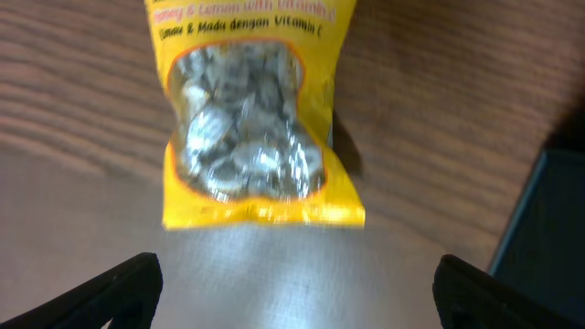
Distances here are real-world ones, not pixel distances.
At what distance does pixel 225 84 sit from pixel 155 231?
0.114 metres

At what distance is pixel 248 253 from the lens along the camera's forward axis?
19.3cm

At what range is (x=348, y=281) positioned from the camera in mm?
196

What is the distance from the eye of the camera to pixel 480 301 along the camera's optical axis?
0.071 meters

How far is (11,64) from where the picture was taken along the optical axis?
16.8 cm

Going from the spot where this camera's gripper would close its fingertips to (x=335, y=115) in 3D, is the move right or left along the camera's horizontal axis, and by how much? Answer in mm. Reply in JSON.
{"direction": "right", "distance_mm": 24}

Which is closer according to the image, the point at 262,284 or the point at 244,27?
the point at 244,27

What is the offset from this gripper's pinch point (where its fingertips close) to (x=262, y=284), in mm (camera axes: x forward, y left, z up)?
(103, 21, -46)

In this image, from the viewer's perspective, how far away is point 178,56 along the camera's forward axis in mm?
131

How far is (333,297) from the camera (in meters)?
0.199

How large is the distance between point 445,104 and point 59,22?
219mm

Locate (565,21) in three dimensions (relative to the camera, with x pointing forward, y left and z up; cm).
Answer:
(15.5, -14.3, 7.6)

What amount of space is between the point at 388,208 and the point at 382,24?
106 millimetres

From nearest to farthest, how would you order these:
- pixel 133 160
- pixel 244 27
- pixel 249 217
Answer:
pixel 244 27, pixel 249 217, pixel 133 160

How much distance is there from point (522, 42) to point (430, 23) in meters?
0.051

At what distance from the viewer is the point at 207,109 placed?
137 millimetres

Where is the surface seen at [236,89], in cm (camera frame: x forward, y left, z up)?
(13.2, 2.6, 3.4)

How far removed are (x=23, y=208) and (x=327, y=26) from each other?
217 mm

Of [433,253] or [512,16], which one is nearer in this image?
[512,16]

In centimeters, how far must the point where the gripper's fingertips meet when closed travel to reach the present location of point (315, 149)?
6.4

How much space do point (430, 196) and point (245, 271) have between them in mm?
128

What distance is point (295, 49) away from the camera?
0.127 meters

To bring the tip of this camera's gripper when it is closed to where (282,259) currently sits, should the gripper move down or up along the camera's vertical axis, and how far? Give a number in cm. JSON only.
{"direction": "down", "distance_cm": 2.8}

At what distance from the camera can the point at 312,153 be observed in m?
0.143

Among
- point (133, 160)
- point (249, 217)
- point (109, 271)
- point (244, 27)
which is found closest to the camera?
point (109, 271)

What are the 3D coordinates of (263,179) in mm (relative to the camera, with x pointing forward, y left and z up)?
(146, 15, -7)
